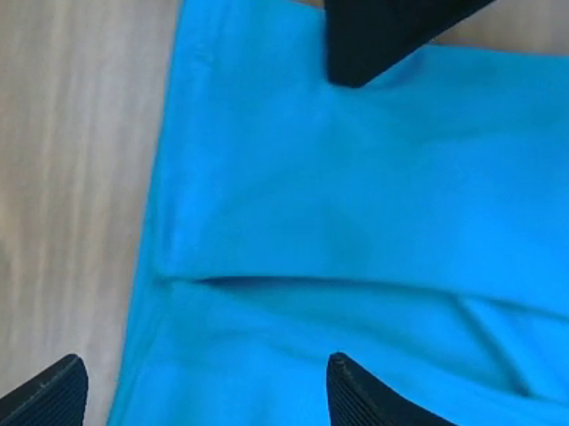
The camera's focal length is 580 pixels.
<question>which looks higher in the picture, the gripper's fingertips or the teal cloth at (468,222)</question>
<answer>the teal cloth at (468,222)</answer>
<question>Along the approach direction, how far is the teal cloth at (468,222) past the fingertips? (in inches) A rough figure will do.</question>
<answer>3 in</answer>
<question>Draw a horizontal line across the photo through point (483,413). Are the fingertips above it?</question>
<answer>yes</answer>
